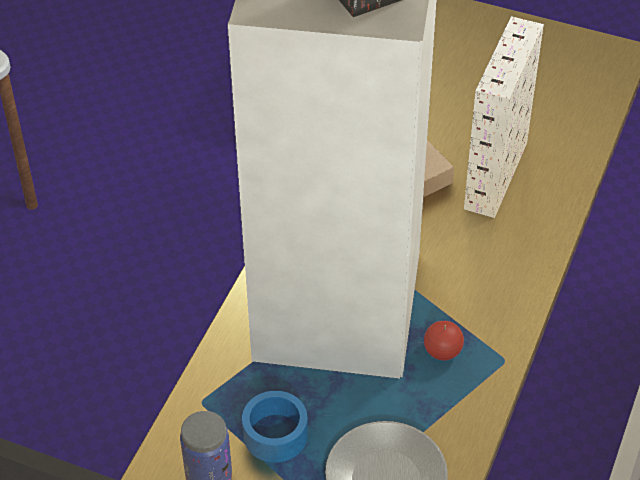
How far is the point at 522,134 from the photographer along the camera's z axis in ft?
8.417

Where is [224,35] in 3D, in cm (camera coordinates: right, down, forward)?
(-25.9, -55.5, 395.6)

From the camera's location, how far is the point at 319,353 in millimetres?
2288

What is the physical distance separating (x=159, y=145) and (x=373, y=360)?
5.059ft

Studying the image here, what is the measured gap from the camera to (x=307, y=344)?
2275 mm

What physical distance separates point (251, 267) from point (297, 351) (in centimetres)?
20.4

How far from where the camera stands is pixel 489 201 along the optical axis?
2.505 meters

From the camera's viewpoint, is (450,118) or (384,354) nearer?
(384,354)

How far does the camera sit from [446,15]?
9.478 feet

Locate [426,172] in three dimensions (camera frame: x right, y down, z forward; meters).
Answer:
(0.186, -0.118, 2.547)

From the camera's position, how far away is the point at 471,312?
7.850ft

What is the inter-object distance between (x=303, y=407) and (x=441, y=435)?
0.713 feet

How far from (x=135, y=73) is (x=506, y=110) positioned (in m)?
1.727

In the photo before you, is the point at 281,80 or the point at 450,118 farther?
the point at 450,118

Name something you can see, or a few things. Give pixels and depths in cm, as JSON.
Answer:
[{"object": "box", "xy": [502, 116], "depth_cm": 235.1}]

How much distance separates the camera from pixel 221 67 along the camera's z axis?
12.700ft

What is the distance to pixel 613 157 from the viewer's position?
3.640 metres

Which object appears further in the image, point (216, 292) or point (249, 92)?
point (216, 292)
